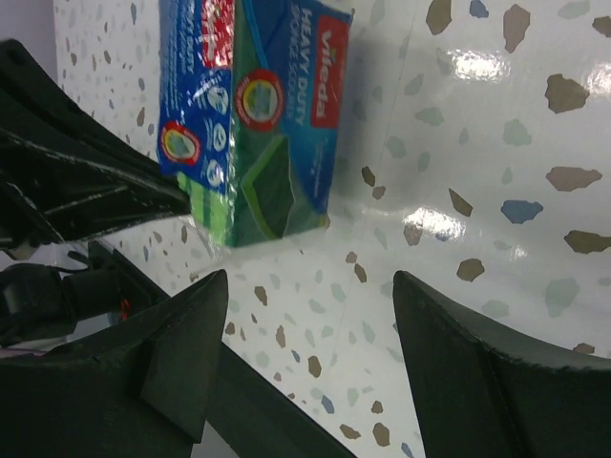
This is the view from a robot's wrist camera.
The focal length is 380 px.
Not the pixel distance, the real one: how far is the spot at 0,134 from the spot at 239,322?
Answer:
Straight line: 24.5 centimetres.
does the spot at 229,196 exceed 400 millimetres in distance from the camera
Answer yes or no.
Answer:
No
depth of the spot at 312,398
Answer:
Roughly 31.4 centimetres from the viewpoint.
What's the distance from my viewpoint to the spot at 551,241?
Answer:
18.3 centimetres from the camera.
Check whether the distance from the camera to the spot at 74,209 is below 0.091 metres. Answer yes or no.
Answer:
No
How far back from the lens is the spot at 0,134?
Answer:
17.1 centimetres, roughly.
